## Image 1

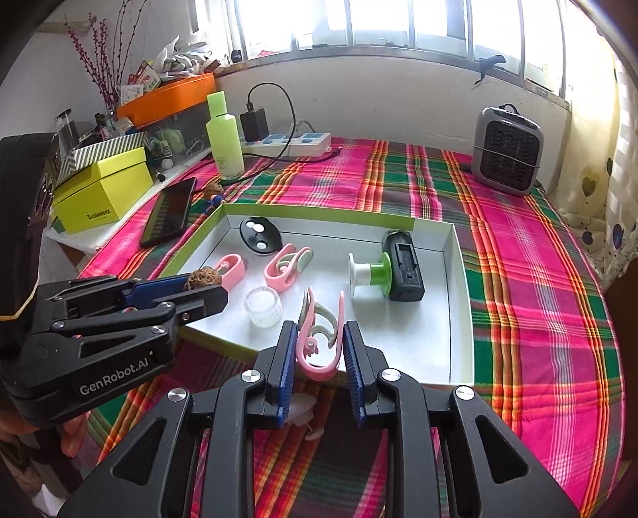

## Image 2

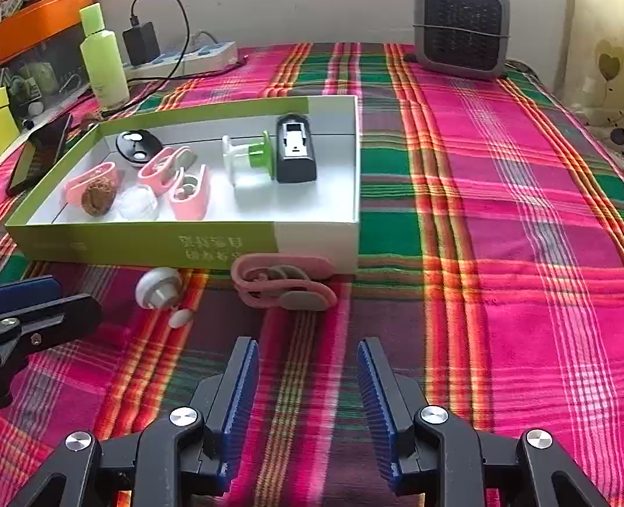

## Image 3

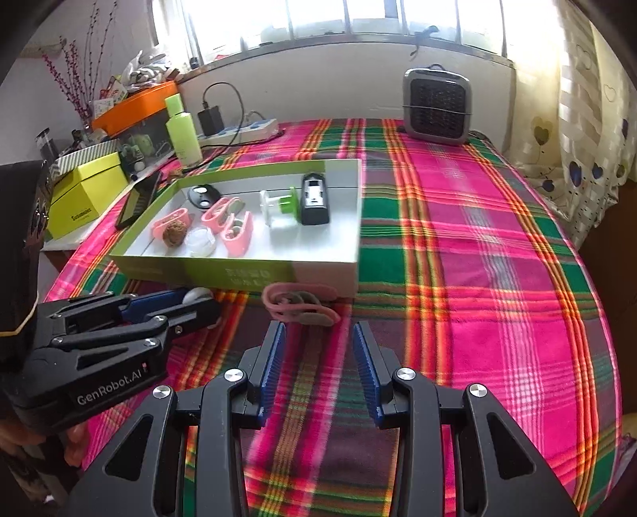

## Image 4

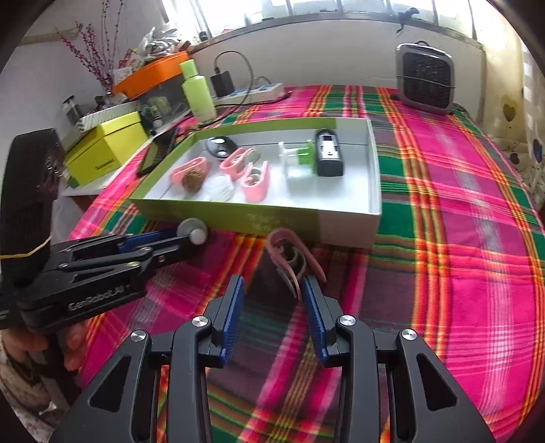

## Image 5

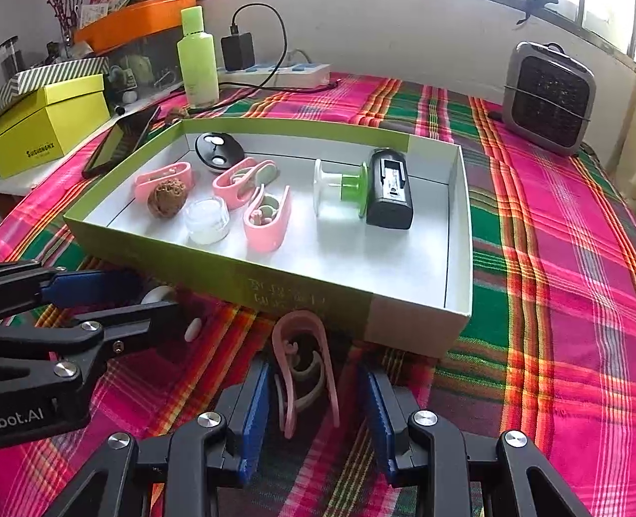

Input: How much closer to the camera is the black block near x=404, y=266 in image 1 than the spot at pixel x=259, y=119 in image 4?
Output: 14.9cm.
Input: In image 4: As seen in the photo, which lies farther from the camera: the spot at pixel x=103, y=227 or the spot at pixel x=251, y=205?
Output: The spot at pixel x=103, y=227.
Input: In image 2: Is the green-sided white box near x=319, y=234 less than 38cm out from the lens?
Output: Yes.
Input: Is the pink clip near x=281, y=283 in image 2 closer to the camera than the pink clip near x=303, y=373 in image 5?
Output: No.
